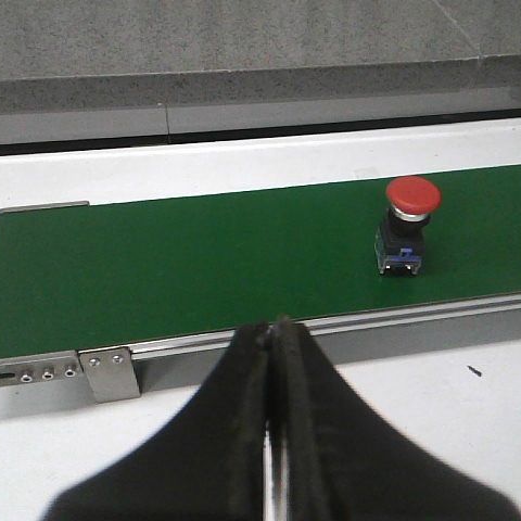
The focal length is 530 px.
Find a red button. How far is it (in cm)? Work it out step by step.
Position in the image: (413, 194)
Opposite edges: (388, 195), (440, 195)
Size in the image = 440 - 388 = 52 px
Real size ≈ 3.8 cm
Distance from the camera = focal length × real size / size in the image = 530 × 3.8 / 52 = 38.7 cm
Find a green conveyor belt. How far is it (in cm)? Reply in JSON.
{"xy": [81, 277], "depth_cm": 41.6}
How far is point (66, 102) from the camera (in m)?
0.58
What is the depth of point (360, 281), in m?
0.42
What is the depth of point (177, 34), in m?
0.64
